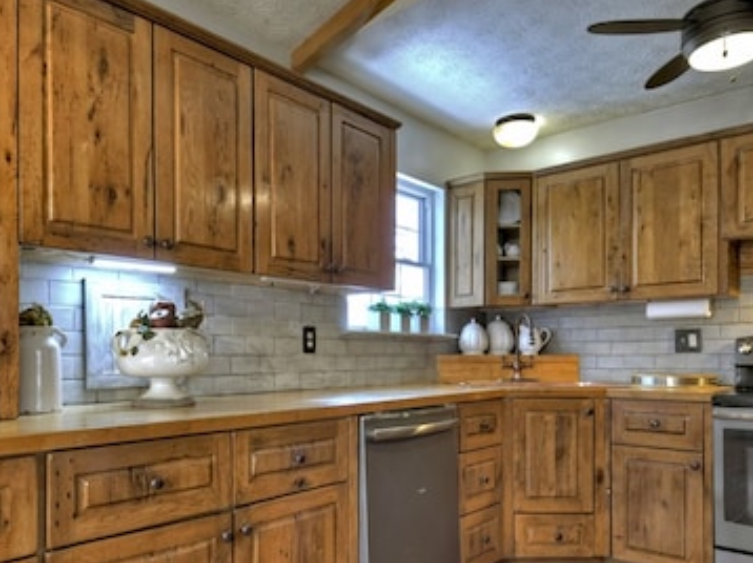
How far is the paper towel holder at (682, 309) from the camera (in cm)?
327.1
